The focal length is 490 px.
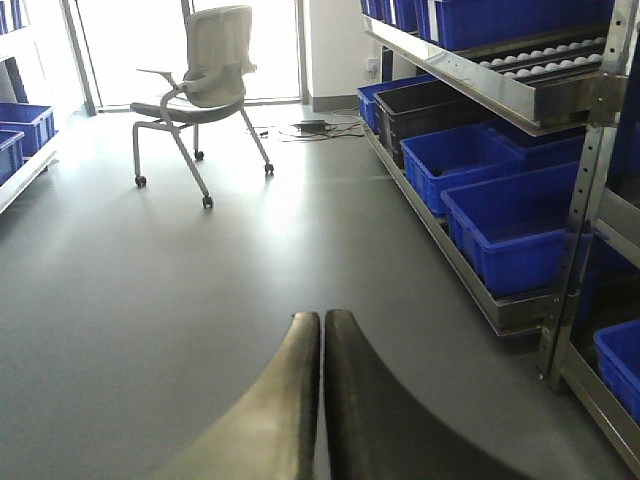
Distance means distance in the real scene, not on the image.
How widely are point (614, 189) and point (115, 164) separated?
8.641ft

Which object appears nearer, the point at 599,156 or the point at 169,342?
the point at 599,156

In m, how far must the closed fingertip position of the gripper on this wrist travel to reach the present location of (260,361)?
1.394

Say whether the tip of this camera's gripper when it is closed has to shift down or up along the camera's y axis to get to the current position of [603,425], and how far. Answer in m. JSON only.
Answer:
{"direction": "down", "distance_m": 0.401}

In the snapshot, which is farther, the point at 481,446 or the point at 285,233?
the point at 285,233

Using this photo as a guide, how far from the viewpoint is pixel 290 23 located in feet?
12.201

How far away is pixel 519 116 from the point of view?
108.8cm

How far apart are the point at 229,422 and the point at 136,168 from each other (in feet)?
9.006

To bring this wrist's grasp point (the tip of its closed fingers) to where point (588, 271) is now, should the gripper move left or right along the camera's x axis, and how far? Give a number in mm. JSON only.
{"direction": "right", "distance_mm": 602}

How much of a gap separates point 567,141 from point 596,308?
2.241 ft

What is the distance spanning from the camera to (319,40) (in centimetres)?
346.8

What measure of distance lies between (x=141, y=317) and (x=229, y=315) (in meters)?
0.293

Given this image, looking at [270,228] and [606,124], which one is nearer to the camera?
[606,124]

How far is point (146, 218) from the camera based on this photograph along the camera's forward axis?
228.9 cm

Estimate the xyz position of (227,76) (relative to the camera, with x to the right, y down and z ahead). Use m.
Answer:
(-0.429, -0.684, 2.301)

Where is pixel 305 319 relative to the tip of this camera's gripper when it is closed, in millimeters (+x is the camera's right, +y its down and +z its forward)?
(-4, -7, 2)

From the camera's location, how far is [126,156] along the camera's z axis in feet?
9.922

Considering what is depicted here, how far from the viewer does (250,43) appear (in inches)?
94.65

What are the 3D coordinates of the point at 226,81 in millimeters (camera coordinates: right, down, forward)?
(-435, -663, 2308)

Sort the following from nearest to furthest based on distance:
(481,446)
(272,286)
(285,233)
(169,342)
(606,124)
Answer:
1. (606,124)
2. (481,446)
3. (169,342)
4. (272,286)
5. (285,233)

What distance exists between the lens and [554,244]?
121.7 centimetres

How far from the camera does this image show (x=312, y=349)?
0.096 meters

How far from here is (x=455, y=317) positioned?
1556 mm

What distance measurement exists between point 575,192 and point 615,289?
1.038 ft

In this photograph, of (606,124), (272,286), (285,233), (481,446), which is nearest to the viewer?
(606,124)

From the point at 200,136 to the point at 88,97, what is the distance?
121.1 cm

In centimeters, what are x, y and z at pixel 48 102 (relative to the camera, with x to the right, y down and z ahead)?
(-169.8, -76.2, 312.5)
